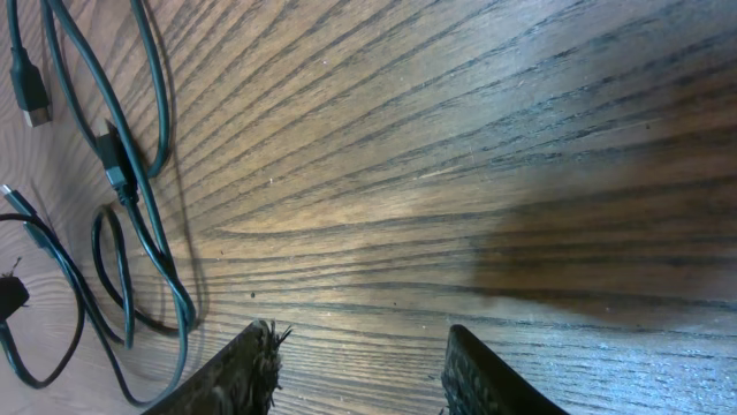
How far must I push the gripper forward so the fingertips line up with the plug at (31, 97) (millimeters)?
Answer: That'd be 161 mm.
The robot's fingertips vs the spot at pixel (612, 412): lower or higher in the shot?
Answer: The robot's fingertips are higher in the shot.
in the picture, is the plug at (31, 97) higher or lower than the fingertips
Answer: In the picture, the plug at (31, 97) appears higher than the fingertips.
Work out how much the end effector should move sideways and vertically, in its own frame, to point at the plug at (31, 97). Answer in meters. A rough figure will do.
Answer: It's 0.21 m to the left and 0.04 m up in the gripper's frame.
